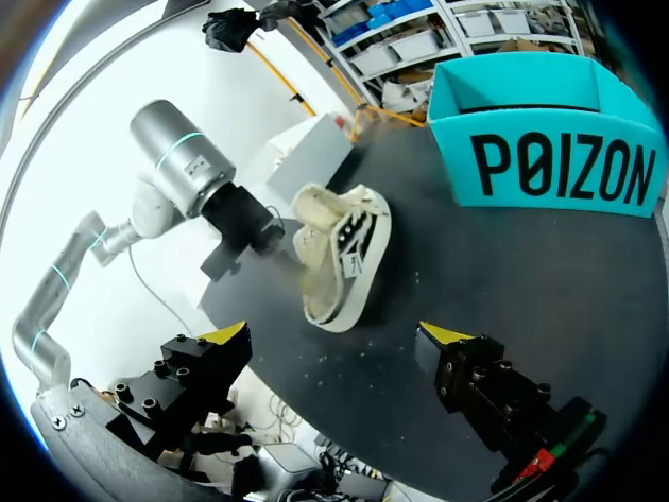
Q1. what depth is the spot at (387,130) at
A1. From the viewpoint of this photo, the spot at (387,130) is 195.7 centimetres away.

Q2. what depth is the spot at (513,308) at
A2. From the viewpoint of this photo, the spot at (513,308) is 19.3 centimetres away.

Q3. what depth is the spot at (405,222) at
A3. From the viewpoint of this photo, the spot at (405,222) is 36.5 centimetres away.

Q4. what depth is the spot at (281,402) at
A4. From the viewpoint of this photo, the spot at (281,402) is 112.4 centimetres away.

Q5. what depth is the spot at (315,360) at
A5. From the viewpoint of this photo, the spot at (315,360) is 32.0 centimetres away.

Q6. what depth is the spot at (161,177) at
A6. From the viewpoint of this photo, the spot at (161,177) is 20.8 centimetres away.

